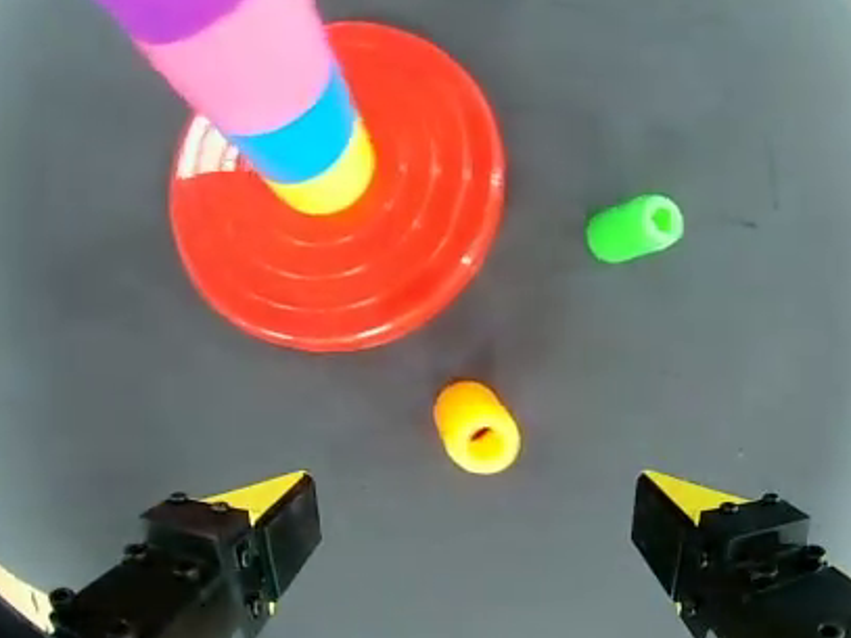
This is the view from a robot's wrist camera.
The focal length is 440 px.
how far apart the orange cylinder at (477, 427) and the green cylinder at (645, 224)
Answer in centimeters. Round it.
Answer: 11 cm
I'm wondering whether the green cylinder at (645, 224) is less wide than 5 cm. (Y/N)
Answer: Y
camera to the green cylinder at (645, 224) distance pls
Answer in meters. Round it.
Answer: 0.18 m
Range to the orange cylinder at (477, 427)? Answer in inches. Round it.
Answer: 7 in
